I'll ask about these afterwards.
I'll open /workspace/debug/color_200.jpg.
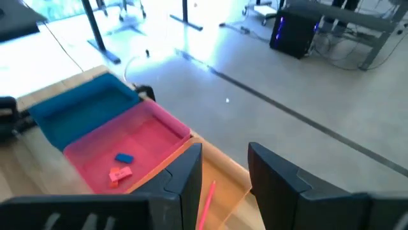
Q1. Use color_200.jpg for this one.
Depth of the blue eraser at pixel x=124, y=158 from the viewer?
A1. 0.54 metres

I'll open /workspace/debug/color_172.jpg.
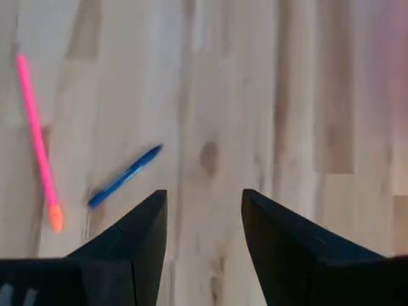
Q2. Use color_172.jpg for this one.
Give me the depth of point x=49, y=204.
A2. 0.25 metres

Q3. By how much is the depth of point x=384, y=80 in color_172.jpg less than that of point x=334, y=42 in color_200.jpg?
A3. 2.82 metres

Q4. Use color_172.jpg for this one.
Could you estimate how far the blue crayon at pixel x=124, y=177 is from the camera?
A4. 0.26 metres

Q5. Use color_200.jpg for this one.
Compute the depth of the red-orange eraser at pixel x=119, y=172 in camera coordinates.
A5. 0.51 metres

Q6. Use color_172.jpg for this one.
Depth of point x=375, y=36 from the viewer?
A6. 0.32 metres

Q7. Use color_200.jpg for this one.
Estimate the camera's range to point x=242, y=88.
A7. 2.26 metres

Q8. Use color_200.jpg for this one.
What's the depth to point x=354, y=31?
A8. 3.09 metres

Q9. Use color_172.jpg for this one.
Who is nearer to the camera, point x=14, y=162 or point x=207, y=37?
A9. point x=14, y=162

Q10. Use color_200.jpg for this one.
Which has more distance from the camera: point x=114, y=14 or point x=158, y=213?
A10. point x=114, y=14

